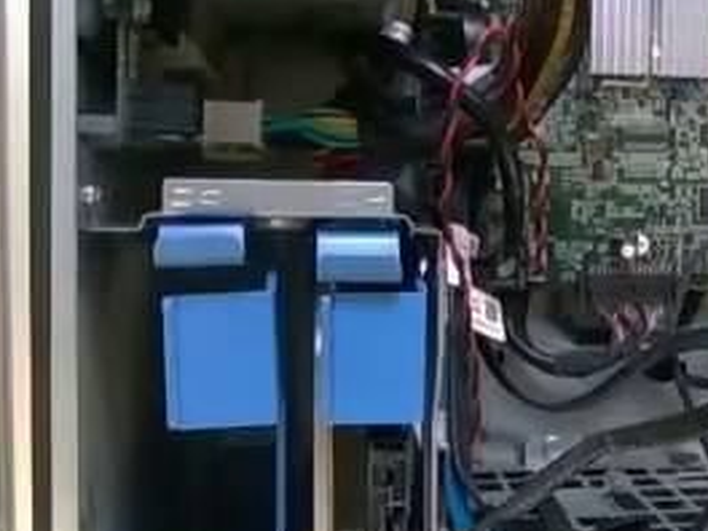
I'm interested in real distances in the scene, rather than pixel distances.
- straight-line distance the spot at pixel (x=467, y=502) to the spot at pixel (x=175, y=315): 10.5 centimetres
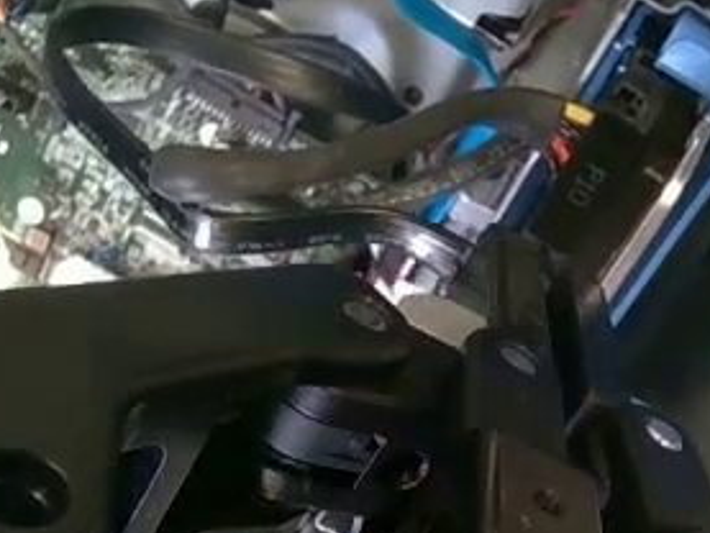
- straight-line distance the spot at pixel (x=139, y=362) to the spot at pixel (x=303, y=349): 1.8 centimetres
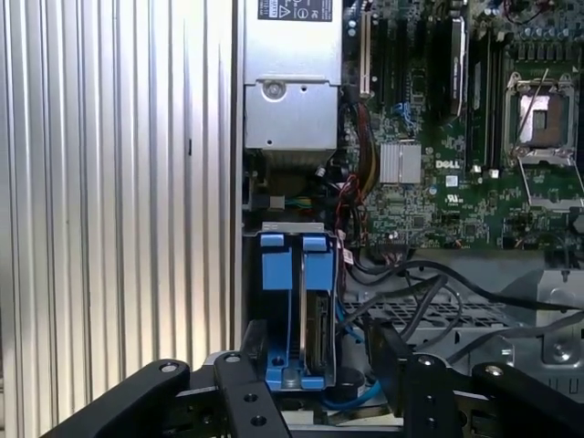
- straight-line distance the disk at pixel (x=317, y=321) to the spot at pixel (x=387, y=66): 28.1 centimetres
